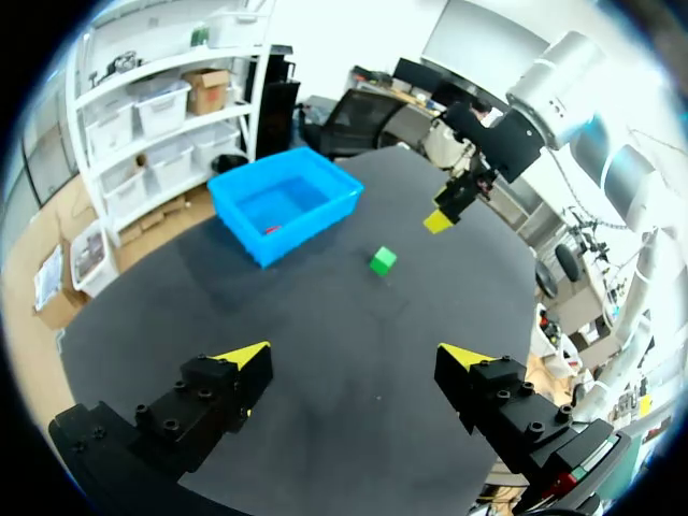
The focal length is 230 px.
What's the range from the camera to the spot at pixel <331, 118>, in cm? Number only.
108.1
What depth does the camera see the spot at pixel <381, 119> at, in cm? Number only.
123.1
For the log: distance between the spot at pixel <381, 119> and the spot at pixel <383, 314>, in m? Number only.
1.337
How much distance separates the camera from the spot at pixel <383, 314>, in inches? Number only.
13.4
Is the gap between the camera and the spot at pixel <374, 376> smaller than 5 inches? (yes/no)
no
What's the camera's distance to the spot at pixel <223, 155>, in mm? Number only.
1156
